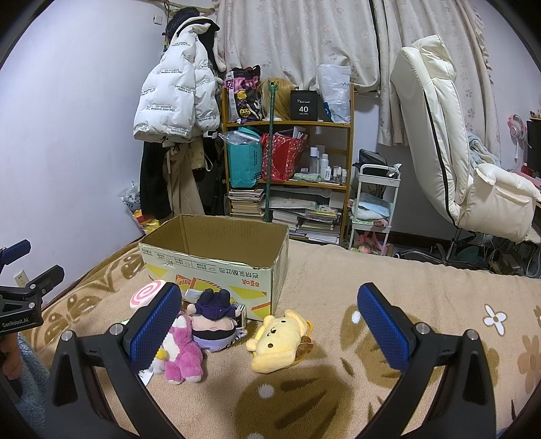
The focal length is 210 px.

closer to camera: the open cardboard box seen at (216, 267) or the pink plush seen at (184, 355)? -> The closer one is the pink plush.
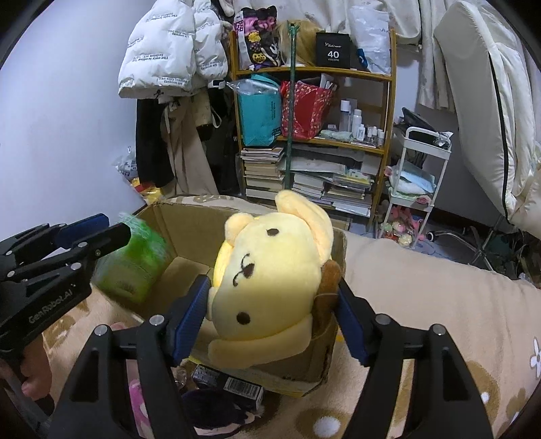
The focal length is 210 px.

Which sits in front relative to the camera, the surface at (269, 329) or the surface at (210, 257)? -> The surface at (269, 329) is nearer the lens.
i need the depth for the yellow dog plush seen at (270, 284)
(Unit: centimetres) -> I'd estimate 9.3 cm.
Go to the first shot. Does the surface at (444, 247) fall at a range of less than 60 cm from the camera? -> nope
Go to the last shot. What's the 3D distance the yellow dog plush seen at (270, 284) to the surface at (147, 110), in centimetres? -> My estimate is 99.9 cm.
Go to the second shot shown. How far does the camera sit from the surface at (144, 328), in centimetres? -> It's about 6.3 cm away.
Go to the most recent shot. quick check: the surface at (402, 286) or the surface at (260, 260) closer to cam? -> The surface at (260, 260), by the look of it.
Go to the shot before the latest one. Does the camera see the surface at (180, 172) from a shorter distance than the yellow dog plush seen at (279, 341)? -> nope
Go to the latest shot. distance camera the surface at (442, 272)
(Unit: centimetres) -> Close to 26.6 cm.
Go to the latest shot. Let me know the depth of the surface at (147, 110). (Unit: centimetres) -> 72.5 cm.
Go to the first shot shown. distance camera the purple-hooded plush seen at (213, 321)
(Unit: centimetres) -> Somewhere near 24.8 cm.
